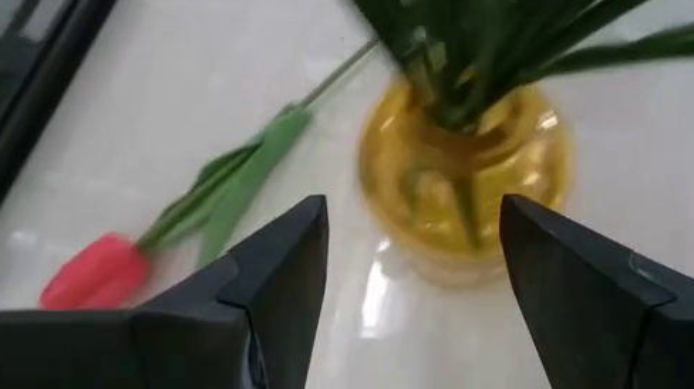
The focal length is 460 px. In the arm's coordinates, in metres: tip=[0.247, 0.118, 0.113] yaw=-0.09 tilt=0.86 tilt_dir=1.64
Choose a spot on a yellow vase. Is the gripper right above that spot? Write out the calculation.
Yellow vase: at (465, 175)
Spot straight below the gripper: (422, 242)
Error right in the picture ≈ 0.013 m
Error up in the picture ≈ 0.012 m
Picture right, in the arm's axes = (cos(yaw), sin(yaw)) = (cos(-0.09), sin(-0.09)) = (0.996, -0.090)
Picture up, in the arm's axes = (-sin(yaw), cos(yaw)) = (0.090, 0.996)
Move = error right · picture right + error up · picture up = 0.013 · (0.996, -0.090) + 0.012 · (0.090, 0.996) = (0.014, 0.011) m
New position = tip + move = (0.247, 0.118) + (0.014, 0.011) = (0.261, 0.129) m
Distance to move = √(0.014² + 0.011²) = 0.018 m
Lined up (within 0.02 m)? 0.018 < 0.02, so yes
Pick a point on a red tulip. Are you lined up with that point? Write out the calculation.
Red tulip: at (98, 273)
Spot straight below the gripper: (422, 242)
Error right in the picture ≈ -0.158 m
Error up in the picture ≈ 0.012 m, after correcting for the viewing angle (in raw pixels, the point is below the landing spot)
Picture right, in the arm's axes = (cos(yaw), sin(yaw)) = (cos(-0.09), sin(-0.09)) = (0.996, -0.090)
Picture up, in the arm's axes = (-sin(yaw), cos(yaw)) = (0.090, 0.996)
Move = error right · picture right + error up · picture up = -0.158 · (0.996, -0.090) + 0.012 · (0.090, 0.996) = (-0.156, 0.026) m
New position = tip + move = (0.247, 0.118) + (-0.156, 0.026) = (0.091, 0.144) m
Distance to move = √((-0.156)² + 0.026²) = 0.158 m
Lined up (within 0.02 m)? 0.158 ≥ 0.02, so no
